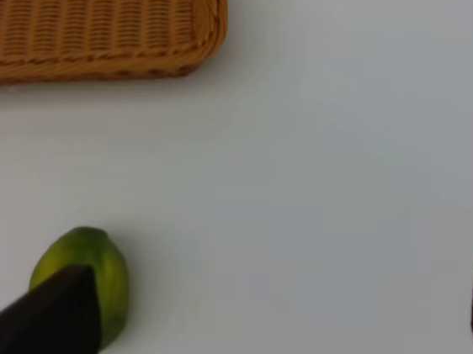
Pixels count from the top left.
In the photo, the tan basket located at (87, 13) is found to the left of the gripper.
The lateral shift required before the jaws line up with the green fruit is 12.4 centimetres left.
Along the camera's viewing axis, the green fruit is 33.5 centimetres out.
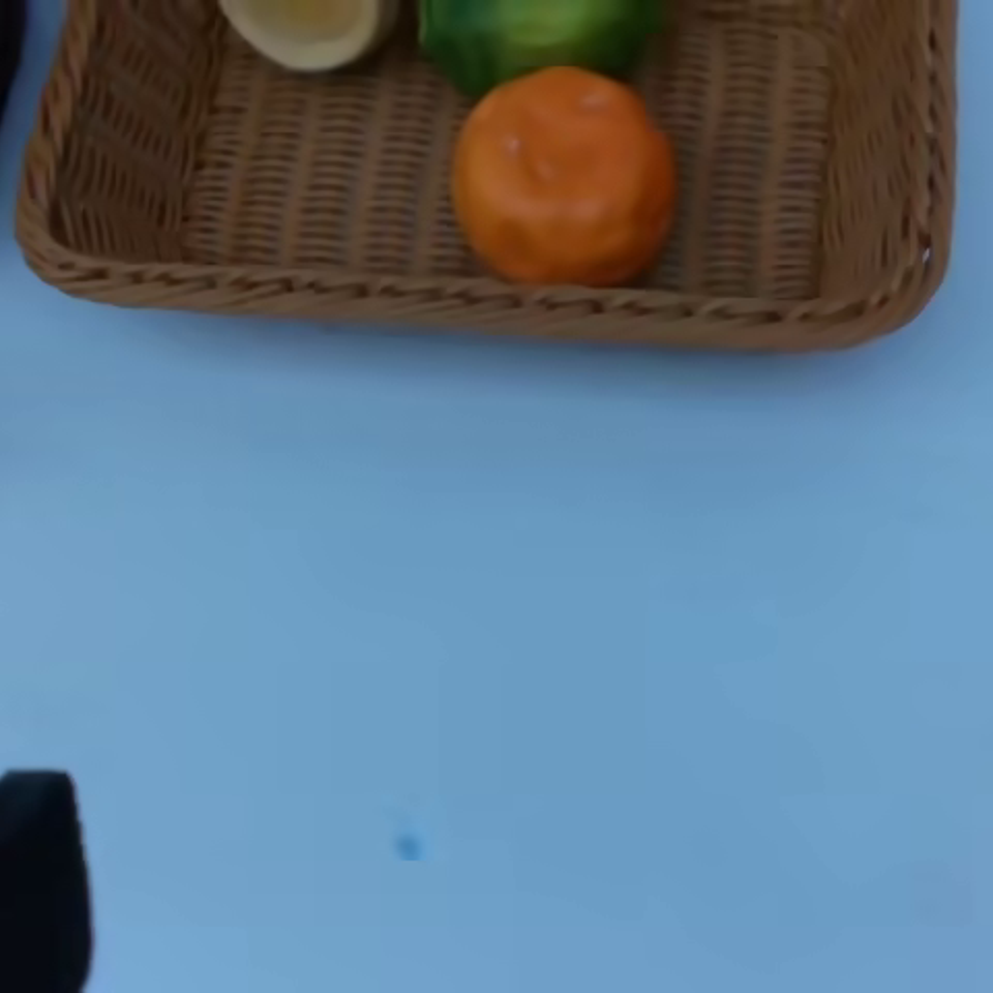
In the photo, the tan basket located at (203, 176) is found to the left of the gripper.
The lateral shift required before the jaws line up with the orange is 1.3 centimetres right.
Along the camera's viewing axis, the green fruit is 41.9 centimetres out.
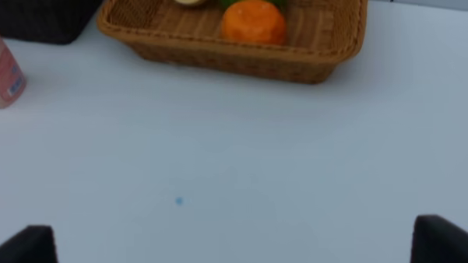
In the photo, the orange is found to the right of the gripper.
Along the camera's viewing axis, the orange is 51.8 centimetres out.
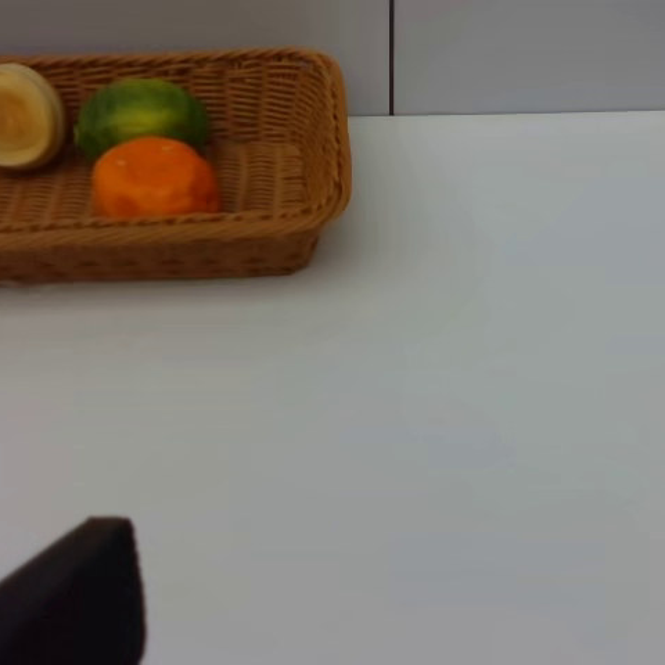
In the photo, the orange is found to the left of the gripper.
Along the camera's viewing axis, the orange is 50.3 centimetres out.
